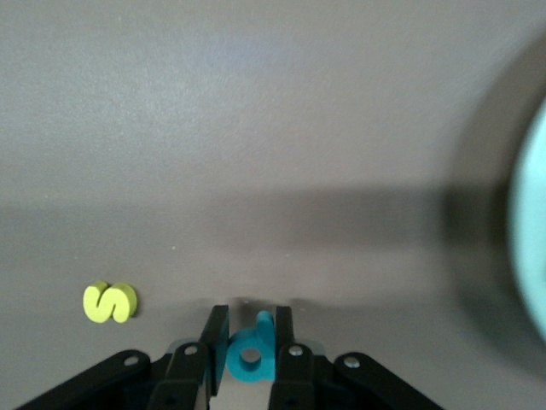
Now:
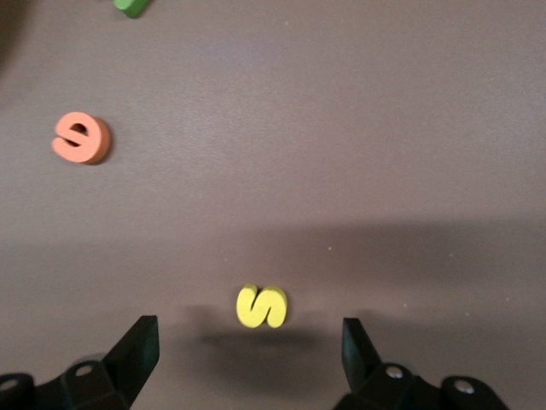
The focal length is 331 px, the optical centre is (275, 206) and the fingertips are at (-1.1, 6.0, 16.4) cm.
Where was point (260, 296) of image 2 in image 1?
[105, 294]
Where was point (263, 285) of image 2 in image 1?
[112, 281]
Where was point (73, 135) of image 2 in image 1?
out of view
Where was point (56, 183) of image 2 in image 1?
out of view
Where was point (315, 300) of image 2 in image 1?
[162, 295]
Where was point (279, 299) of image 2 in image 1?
[123, 296]
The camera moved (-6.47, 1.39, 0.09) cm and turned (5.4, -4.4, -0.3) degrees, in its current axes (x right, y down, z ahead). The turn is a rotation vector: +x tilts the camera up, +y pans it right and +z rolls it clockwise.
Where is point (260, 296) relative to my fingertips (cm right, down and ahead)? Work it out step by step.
Match in image 1: (105, 294)
Lens distortion: small
With the camera's turn undone = (105, 294) rotated by (-5.4, 4.4, 0.3) degrees = (131, 324)
Disparity in x = 131 - 260 = -129 px
Pixels from centre = 131 - 275 = -144 px
Depth = (focal length · move right - pixels from centre · move ahead) / disparity = (331 · (-6.47) - (-144) · 0.09) / (-129) = (-2141.57 - (-12.96)) / (-129) = -2128.61 / (-129) = 16.5 cm
Right of the camera = (x - centre x) · depth / focal length = (260 - 275) · 16.5 / 331 = -0.7 cm
Down from the camera = (y - centre y) · depth / focal length = (296 - 206) · 16.5 / 331 = 4.5 cm
From the fingertips = (right, down, depth) - fingertips = (-0.7, 4.5, 16.5) - (-1.1, 6.0, 16.4) = (0.4, -1.5, 0.1) cm
Between the fingers? maybe
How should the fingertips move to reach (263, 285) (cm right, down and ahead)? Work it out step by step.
Match in image 1: (112, 281)
Lens distortion: small
With the camera's turn undone = (112, 281) rotated by (-5.4, 4.4, 0.3) degrees = (138, 311)
Disparity in x = 138 - 263 = -125 px
Pixels from centre = 138 - 275 = -137 px
Depth = (focal length · move right - pixels from centre · move ahead) / disparity = (331 · (-6.47) - (-137) · 0.09) / (-125) = (-2141.57 - (-12.33)) / (-125) = -2129.24 / (-125) = 17.0 cm
Right of the camera = (x - centre x) · depth / focal length = (263 - 275) · 17.0 / 331 = -0.6 cm
Down from the camera = (y - centre y) · depth / focal length = (285 - 206) · 17.0 / 331 = 4.1 cm
From the fingertips = (right, down, depth) - fingertips = (-0.6, 4.1, 17.0) - (-1.1, 6.0, 16.4) = (0.5, -1.9, 0.6) cm
Between the fingers? no
